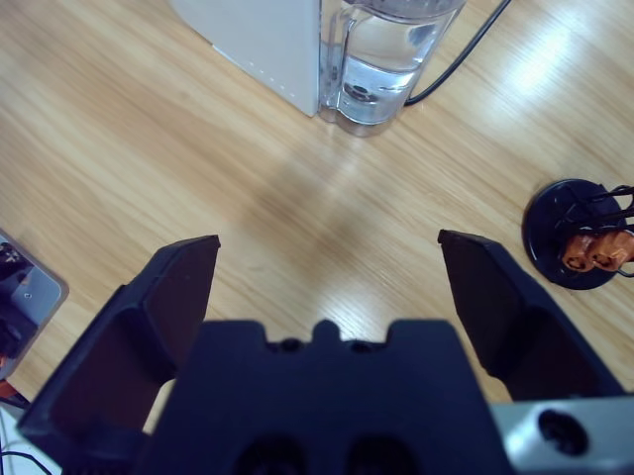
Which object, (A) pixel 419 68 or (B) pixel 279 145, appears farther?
(B) pixel 279 145

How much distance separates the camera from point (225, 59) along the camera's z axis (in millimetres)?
293

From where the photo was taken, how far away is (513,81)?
0.30 m

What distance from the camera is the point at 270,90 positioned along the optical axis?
293mm

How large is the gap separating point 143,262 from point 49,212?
10.5cm

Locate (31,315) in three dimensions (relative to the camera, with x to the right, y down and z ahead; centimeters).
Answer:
(-27.0, 5.9, 26.3)

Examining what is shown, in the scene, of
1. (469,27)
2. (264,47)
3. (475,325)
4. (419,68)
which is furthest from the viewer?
(469,27)

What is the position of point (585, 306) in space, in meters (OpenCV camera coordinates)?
(0.262, 0.055, 0.291)

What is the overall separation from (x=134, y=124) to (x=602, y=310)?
503 millimetres

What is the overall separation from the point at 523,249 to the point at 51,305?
45.4 cm

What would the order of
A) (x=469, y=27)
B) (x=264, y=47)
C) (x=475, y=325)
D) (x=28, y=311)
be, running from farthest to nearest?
(x=469, y=27), (x=28, y=311), (x=264, y=47), (x=475, y=325)

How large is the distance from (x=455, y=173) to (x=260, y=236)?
0.669 ft

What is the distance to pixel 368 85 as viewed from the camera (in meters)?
0.22

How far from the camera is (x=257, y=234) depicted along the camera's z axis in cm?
28.4

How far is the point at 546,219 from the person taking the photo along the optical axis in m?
0.29

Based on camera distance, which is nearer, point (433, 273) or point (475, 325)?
point (475, 325)

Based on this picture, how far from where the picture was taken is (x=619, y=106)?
1.006 feet

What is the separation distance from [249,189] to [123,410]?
0.786ft

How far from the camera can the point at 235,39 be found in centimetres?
25.1

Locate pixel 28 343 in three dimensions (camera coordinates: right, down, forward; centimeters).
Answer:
(-27.2, 8.5, 26.0)

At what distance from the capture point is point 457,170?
29.6 cm

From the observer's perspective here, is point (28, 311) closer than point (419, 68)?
No

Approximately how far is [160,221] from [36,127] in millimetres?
160
